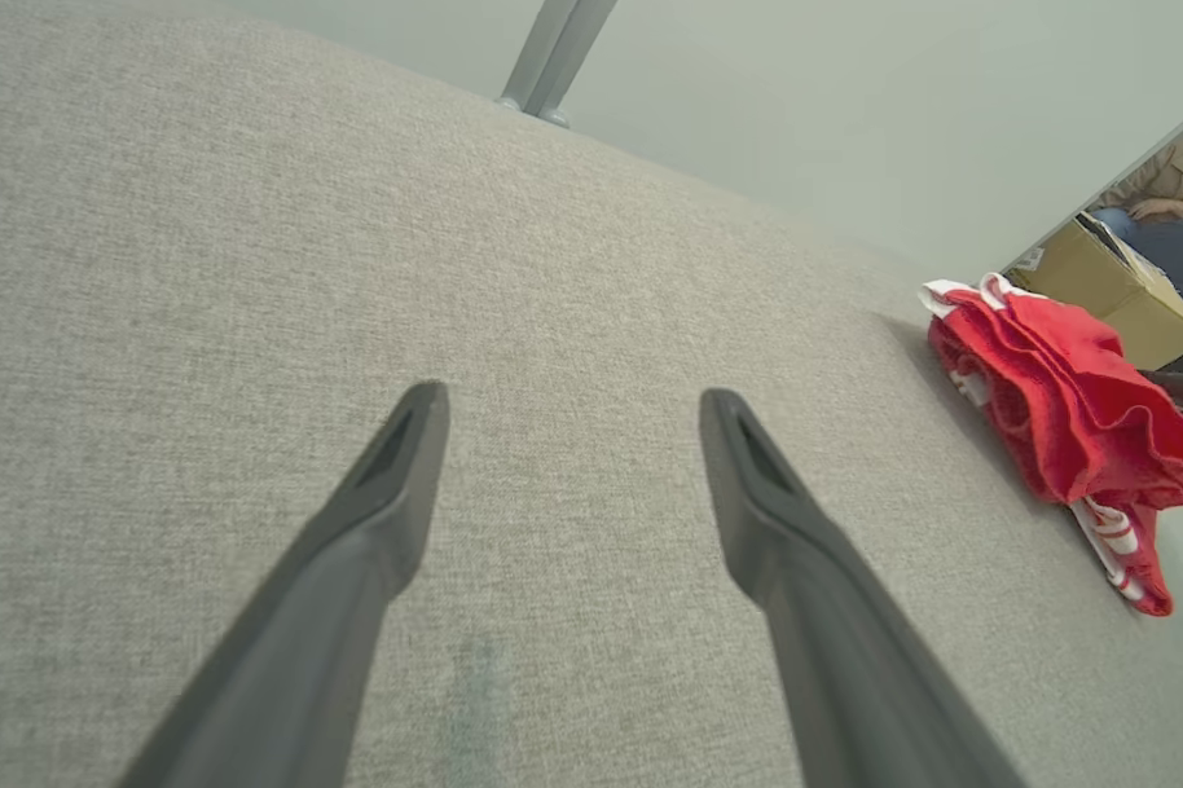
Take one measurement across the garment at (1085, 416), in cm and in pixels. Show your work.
Real size ≈ 7.6 cm
Endpoints: (1021, 471), (1138, 371)
Apparent size = √((1138 − 1021)² + (471 − 371)²) = 154 px
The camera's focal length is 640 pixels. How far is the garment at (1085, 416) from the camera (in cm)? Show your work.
Distance = focal length × real size ÷ apparent size = 640 × 7.6 ÷ 154 = 31.6 cm
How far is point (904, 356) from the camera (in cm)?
36.7
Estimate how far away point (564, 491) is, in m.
0.18
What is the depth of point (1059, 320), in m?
0.35
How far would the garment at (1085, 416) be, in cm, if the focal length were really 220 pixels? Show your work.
Distance = focal length × real size ÷ apparent size = 220 × 7.6 ÷ 154 = 10.9 cm
